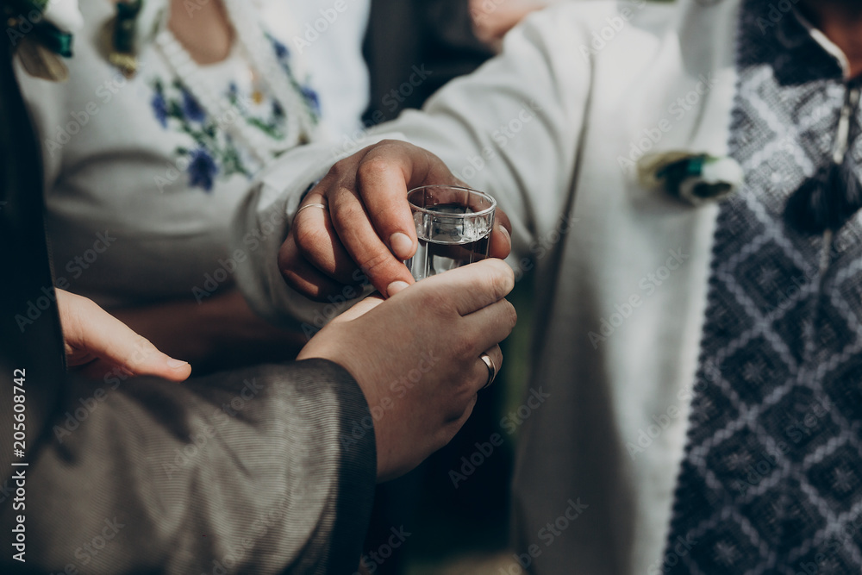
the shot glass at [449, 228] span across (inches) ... 2
